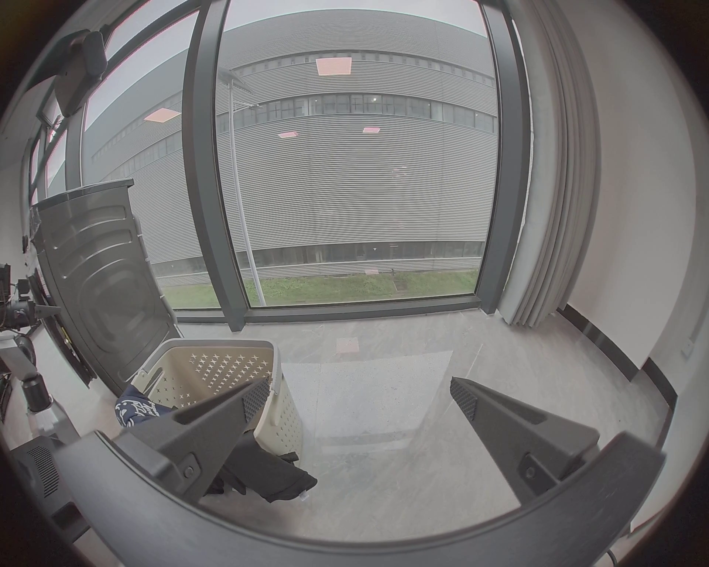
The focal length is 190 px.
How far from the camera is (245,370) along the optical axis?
0.46 meters

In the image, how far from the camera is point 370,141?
0.74 metres

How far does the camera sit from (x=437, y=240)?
972mm

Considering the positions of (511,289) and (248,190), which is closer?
(248,190)

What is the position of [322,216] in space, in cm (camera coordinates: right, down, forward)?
(-15.4, -31.8, 88.0)

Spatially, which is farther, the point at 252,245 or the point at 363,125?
the point at 252,245

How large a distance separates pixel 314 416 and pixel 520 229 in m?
1.27

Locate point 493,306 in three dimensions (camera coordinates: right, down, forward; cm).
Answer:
(82.7, 13.7, 99.2)

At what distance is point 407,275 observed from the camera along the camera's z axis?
1.05 meters

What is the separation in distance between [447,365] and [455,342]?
16.5 cm

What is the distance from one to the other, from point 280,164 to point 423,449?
3.985ft

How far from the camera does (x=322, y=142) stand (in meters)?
0.72

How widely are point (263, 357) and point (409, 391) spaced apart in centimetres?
52.8

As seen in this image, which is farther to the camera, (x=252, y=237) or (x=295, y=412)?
(x=252, y=237)

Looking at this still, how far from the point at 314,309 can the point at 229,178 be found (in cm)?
81.1

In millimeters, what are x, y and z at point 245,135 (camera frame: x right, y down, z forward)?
(-499, -677, 668)

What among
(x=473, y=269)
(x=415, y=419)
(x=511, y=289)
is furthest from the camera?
(x=473, y=269)

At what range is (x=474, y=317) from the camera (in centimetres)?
101.0

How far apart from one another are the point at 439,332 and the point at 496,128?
3.756ft

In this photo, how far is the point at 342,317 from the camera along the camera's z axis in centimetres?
104.2

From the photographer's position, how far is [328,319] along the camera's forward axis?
103.8cm

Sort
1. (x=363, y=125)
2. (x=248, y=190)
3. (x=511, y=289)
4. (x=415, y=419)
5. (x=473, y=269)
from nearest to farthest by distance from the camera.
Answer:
(x=415, y=419) < (x=363, y=125) < (x=248, y=190) < (x=511, y=289) < (x=473, y=269)

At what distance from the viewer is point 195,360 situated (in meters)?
0.43
